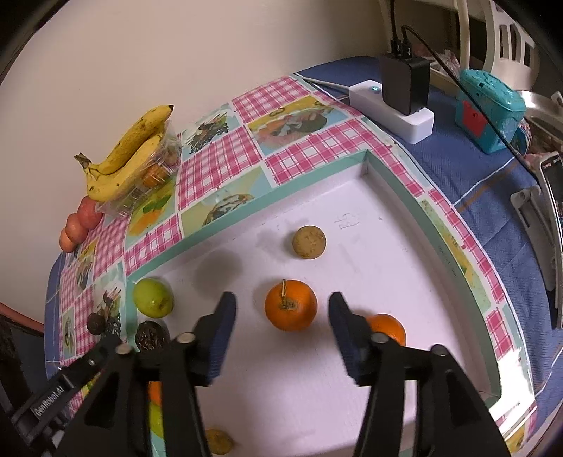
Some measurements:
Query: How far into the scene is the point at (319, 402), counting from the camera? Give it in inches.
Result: 4.8 in.
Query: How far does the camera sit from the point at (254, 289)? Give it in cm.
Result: 17.8 cm.
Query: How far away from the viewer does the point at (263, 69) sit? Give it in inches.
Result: 12.7 in.
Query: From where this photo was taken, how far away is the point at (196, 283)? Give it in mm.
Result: 200 mm.
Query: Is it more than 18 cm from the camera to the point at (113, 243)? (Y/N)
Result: Y.
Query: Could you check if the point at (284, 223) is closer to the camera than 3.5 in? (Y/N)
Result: N.
